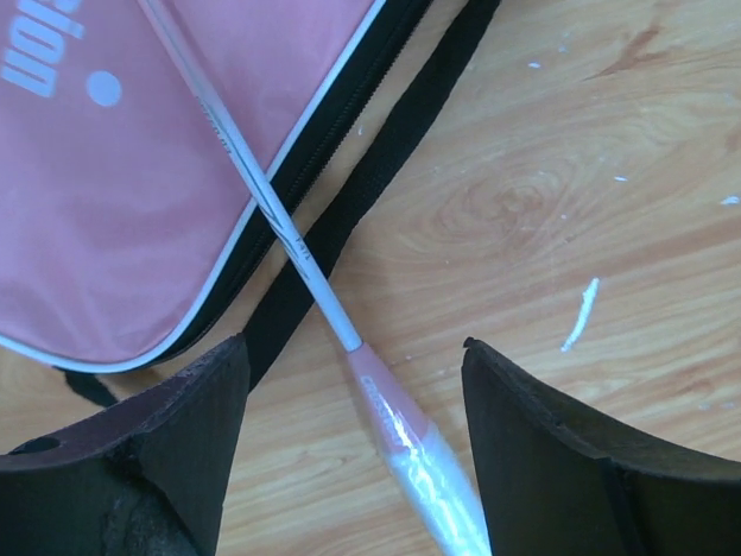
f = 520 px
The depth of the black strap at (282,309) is 19.7 cm.
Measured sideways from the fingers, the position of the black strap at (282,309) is 2.8 cm to the left.
